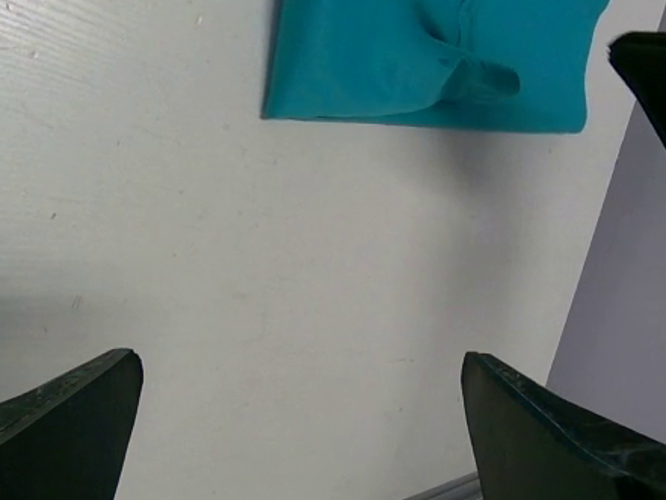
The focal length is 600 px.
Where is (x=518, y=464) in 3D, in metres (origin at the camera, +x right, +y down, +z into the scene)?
(0.034, 0.039, 0.106)

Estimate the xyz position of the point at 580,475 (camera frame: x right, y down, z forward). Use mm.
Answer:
(34, 31, 80)

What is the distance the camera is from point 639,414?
76.8 cm

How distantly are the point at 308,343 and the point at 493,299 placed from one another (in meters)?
0.257

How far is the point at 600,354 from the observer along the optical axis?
2.642 feet

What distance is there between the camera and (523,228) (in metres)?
0.609

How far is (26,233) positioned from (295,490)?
29.1 cm

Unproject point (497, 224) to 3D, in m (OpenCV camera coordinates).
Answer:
(0.155, -0.024, 0.568)

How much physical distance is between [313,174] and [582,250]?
1.578ft

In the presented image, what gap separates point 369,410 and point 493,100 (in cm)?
27.2

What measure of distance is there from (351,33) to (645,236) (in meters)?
0.590

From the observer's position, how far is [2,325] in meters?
0.264

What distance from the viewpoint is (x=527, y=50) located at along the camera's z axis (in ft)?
1.698

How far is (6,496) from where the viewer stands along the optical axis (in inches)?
3.39

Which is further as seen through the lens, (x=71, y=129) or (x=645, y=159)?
(x=645, y=159)

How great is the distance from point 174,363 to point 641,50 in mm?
302

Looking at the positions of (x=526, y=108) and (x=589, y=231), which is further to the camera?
(x=589, y=231)

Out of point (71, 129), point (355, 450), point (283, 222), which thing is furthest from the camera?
point (355, 450)

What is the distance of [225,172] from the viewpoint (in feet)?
1.093

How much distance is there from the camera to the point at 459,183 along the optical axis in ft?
1.653

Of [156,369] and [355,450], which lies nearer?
[156,369]

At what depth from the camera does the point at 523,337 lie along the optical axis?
2.235 feet

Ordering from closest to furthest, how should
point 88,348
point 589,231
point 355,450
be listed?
point 88,348 → point 355,450 → point 589,231
